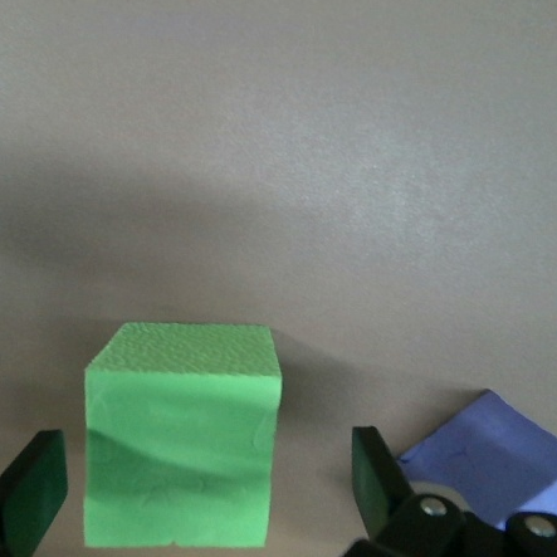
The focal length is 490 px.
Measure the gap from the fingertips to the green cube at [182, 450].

Roughly 18 millimetres.

